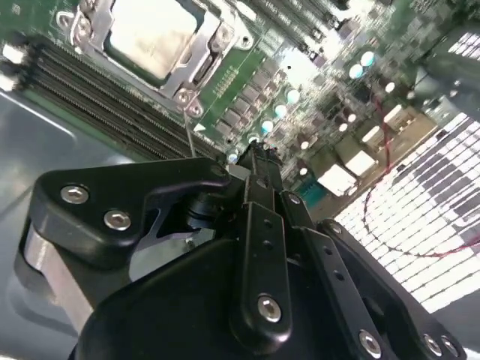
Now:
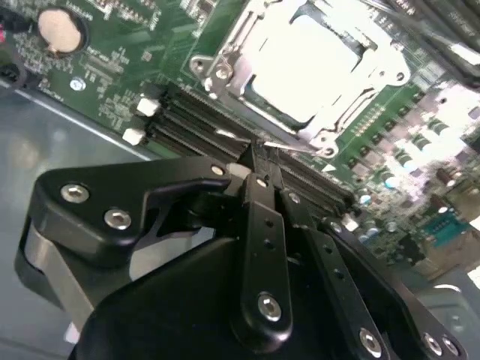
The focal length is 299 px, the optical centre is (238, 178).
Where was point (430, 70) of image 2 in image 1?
[272, 38]
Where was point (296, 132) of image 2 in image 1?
[158, 89]
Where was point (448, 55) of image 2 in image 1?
[279, 22]
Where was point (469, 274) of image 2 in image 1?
hidden
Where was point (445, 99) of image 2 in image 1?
[290, 66]
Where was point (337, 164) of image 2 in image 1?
[206, 124]
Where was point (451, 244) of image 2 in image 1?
[316, 206]
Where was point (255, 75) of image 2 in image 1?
[111, 31]
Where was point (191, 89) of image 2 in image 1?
[62, 44]
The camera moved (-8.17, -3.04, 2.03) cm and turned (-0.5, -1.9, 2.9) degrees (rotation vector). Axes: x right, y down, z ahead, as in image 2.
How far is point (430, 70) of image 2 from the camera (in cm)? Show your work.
Match in image 1: (272, 38)
Lens distortion: small
Corrected for the turn = (272, 38) rotated by (0.5, 1.9, -2.9) degrees = (275, 32)
Parallax in x = 275 - 430 = -155 px
Pixels from centre = 275 - 238 = 37 px
Depth = (focal length × move right - pixels from centre × move ahead) / parallax = (299 × (-8.17) - 37 × 2.03) / (-155) = (-2442.83 - 75.11) / (-155) = -2517.94 / (-155) = 16.2 cm
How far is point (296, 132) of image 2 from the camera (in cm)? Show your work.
Match in image 1: (158, 89)
Lens distortion: small
Corrected for the turn = (158, 89) rotated by (0.5, 1.9, -2.9) degrees = (164, 91)
Parallax in x = 164 - 296 = -132 px
Pixels from centre = 164 - 238 = -74 px
Depth = (focal length × move right - pixels from centre × move ahead) / parallax = (299 × (-8.17) - (-74) × 2.03) / (-132) = (-2442.83 - (-150.22)) / (-132) = -2292.61 / (-132) = 17.4 cm
